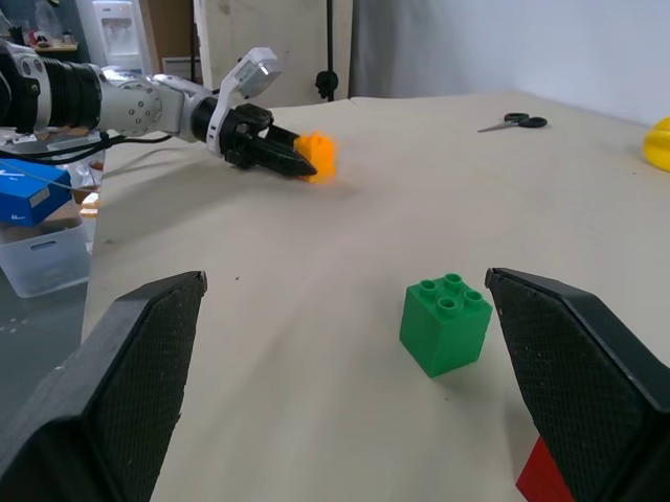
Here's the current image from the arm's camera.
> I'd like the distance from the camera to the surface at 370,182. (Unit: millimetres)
Around 443 millimetres.
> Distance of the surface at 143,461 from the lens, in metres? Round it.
Its depth is about 0.07 metres.
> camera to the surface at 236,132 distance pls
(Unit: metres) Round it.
It's 0.42 metres away.
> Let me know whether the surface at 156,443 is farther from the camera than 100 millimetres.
No.
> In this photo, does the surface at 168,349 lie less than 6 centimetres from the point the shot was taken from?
No.
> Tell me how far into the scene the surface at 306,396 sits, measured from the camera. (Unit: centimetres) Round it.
Maybe 20 centimetres.
